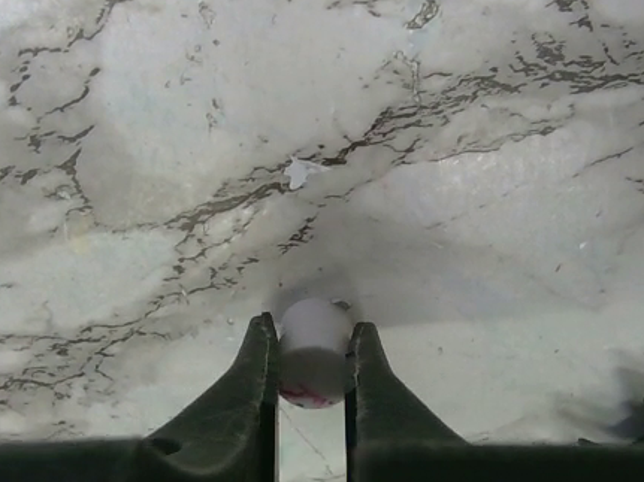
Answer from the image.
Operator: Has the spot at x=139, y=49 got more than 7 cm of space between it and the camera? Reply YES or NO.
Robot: YES
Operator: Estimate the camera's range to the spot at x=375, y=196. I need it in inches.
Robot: 5.5 in
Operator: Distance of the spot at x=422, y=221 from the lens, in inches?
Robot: 5.6 in
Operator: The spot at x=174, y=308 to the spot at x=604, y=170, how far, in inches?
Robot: 4.5 in
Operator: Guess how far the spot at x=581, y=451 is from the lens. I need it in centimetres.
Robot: 3.3 cm
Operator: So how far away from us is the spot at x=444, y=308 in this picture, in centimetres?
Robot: 15.3 cm
